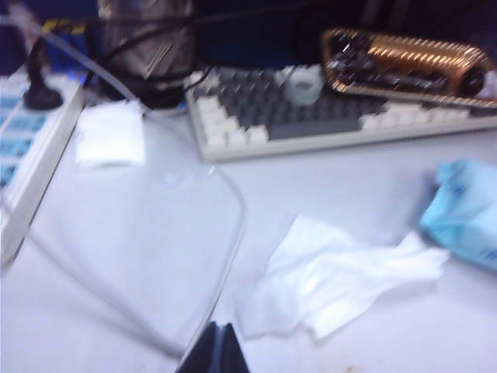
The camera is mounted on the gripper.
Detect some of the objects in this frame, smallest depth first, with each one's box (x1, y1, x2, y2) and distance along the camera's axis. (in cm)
1. crumpled white tissue: [235, 216, 449, 339], 26.0 cm
2. light blue plastic package: [421, 159, 497, 270], 31.4 cm
3. crumpled white tissue: [75, 100, 145, 169], 41.0 cm
4. gray and white keyboard: [186, 68, 497, 160], 41.3 cm
5. gold plastic tray: [321, 28, 497, 108], 50.2 cm

